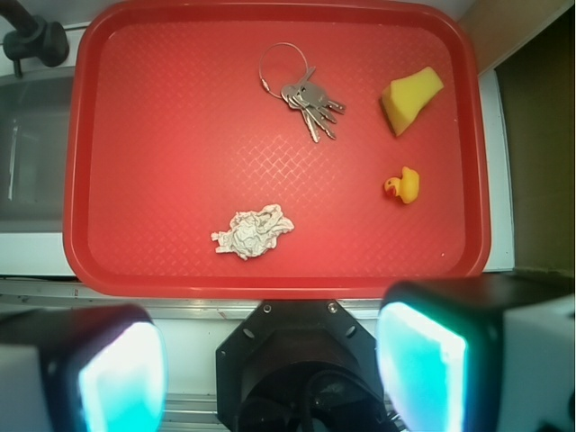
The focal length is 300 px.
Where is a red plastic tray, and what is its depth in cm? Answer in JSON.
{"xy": [90, 135], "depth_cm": 29.0}
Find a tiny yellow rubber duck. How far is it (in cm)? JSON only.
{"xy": [403, 185], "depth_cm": 27.1}
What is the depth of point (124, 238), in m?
0.286
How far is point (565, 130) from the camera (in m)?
0.236
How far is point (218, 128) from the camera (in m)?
0.295
